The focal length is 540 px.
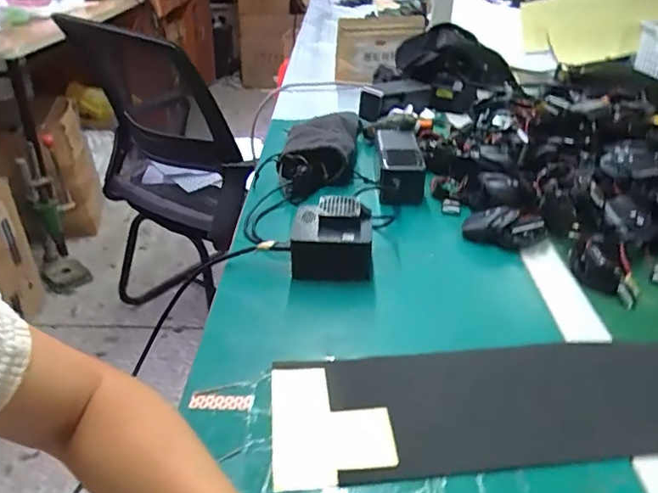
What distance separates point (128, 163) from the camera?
4.475 ft

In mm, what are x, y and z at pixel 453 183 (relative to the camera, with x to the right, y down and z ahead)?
(155, -78, 669)

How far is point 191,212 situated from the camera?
126.0 cm

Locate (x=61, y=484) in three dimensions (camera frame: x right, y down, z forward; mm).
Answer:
(-553, 493, 1125)

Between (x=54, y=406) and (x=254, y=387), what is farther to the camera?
(x=254, y=387)

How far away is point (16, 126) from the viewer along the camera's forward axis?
180.8 cm

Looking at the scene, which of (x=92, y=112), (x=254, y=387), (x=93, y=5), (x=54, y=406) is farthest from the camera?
(x=92, y=112)

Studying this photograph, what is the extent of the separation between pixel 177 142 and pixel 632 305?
1020 millimetres

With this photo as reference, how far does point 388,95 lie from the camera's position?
888mm

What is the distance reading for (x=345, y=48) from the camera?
1051 mm

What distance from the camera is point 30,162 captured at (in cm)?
155.2

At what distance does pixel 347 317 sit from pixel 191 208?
862 mm

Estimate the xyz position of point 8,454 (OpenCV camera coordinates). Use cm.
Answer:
(-68.3, 44.4, 116.1)

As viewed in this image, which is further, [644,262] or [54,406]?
[644,262]

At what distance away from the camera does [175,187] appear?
50.65 inches

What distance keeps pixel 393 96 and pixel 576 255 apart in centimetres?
44.3

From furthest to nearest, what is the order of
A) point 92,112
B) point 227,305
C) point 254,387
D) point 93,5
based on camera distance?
point 92,112, point 93,5, point 227,305, point 254,387

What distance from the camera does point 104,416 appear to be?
0.312 metres

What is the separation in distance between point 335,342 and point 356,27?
740 mm

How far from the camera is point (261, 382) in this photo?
0.411m

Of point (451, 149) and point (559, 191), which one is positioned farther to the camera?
point (451, 149)

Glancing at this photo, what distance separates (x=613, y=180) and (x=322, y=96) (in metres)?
0.597

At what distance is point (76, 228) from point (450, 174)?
1.543 metres
